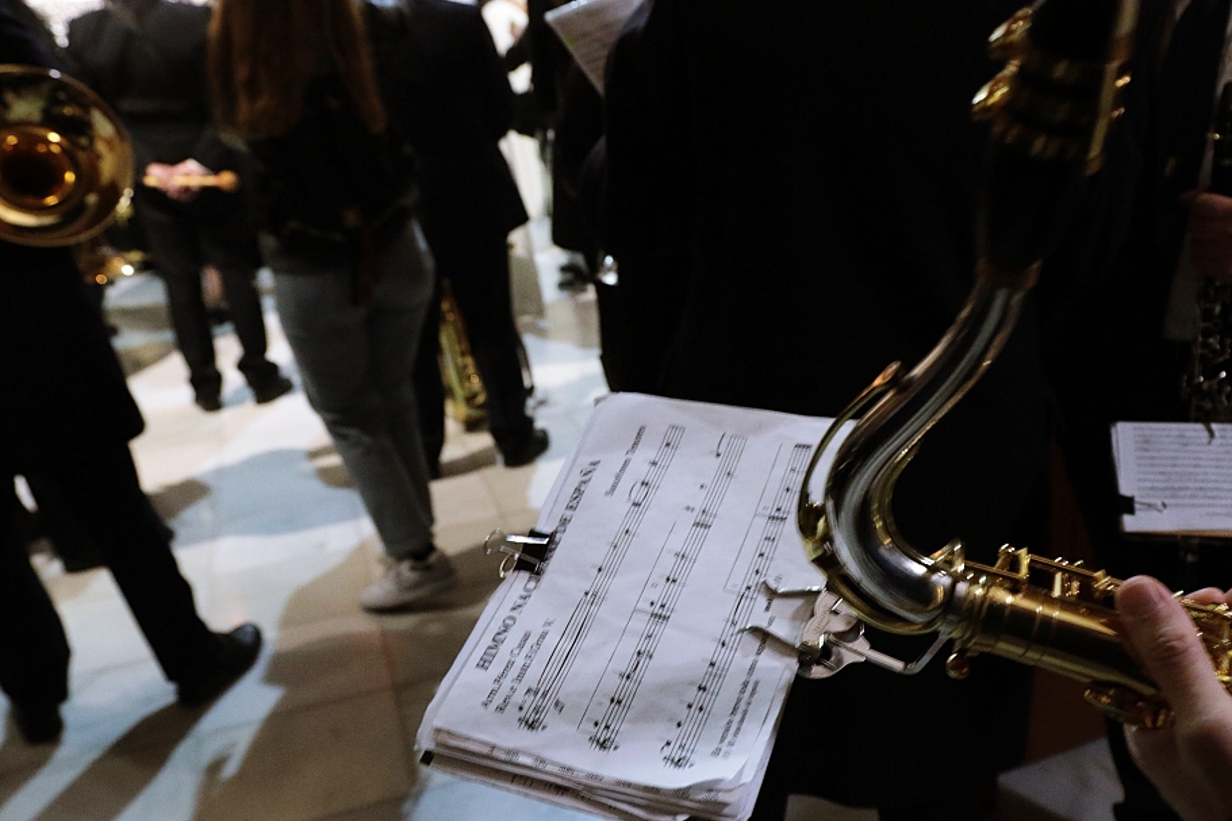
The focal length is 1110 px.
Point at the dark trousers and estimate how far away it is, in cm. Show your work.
Pixel: (482, 322)
Edge pixels: (434, 475), (467, 223)
Size in the image = sqrt((467 - 434)^2 + (475 - 223)^2) = 254 px
True size: about 63.2 cm
Distance = focal length * true size / size in the image = 1110 * 63.2 / 254 = 276.2 cm
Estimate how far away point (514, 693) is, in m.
0.807
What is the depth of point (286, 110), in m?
1.805
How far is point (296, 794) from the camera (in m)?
1.917
